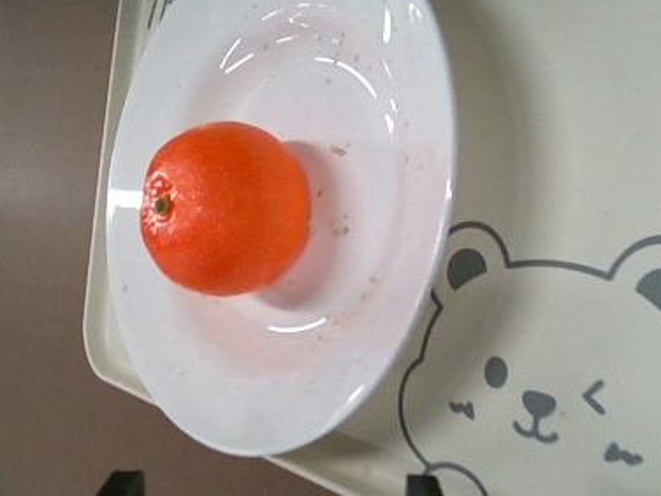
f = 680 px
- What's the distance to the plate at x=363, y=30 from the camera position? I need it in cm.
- 27.5 centimetres.
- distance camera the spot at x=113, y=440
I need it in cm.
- 41.5 centimetres.
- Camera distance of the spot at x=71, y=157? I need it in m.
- 0.487 metres.
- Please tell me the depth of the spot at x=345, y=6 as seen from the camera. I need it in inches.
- 11.0 inches.
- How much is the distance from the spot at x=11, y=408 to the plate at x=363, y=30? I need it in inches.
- 16.9 inches.
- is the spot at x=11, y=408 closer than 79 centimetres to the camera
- Yes.
